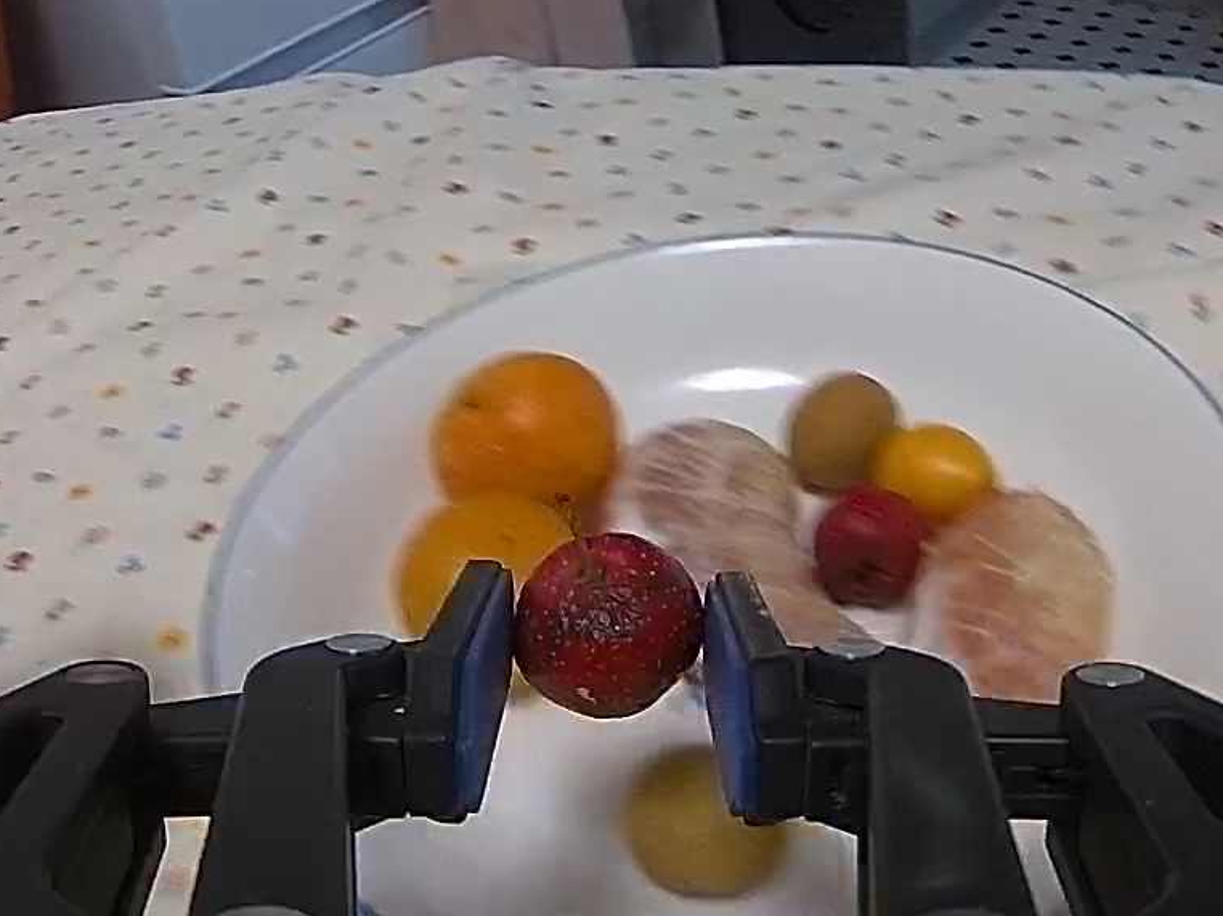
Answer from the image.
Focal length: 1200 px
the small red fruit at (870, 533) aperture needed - 2 cm
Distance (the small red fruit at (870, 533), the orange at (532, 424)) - 7 cm
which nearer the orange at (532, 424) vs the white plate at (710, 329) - the orange
